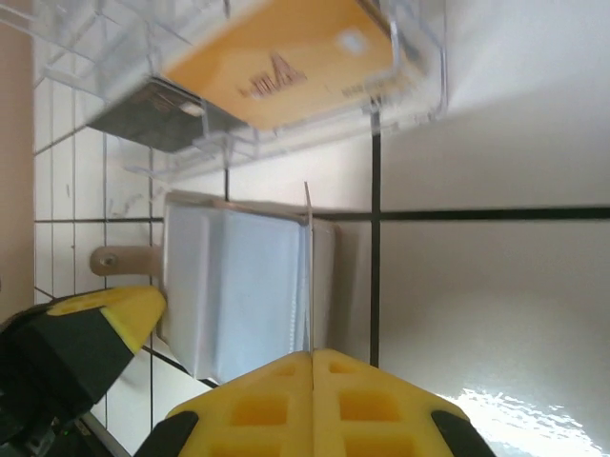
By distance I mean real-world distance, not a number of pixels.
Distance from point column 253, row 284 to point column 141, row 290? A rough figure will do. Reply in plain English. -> Straight line: 10 cm.
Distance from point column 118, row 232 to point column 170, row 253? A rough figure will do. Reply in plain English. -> Straight line: 11 cm.
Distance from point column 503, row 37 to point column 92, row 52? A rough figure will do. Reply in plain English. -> Straight line: 39 cm.
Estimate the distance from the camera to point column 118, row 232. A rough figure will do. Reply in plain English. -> It's roughly 33 cm from the lens.
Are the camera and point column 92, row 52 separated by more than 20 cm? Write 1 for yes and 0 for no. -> 1
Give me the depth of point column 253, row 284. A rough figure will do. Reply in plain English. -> 18 cm, roughly.
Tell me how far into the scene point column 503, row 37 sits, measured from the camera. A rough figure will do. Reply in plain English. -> The depth is 11 cm.
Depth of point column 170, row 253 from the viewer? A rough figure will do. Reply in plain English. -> Around 24 cm.
